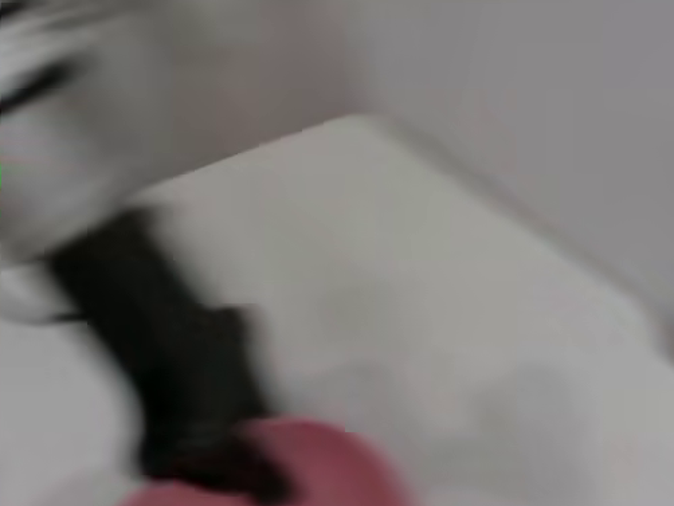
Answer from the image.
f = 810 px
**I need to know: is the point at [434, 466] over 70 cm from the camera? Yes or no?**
No.

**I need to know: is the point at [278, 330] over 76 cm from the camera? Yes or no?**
No.

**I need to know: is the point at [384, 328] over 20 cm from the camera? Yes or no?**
Yes.

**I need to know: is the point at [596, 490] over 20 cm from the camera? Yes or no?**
Yes.

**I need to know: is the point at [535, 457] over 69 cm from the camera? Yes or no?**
No.

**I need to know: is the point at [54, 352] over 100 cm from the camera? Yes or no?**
No.

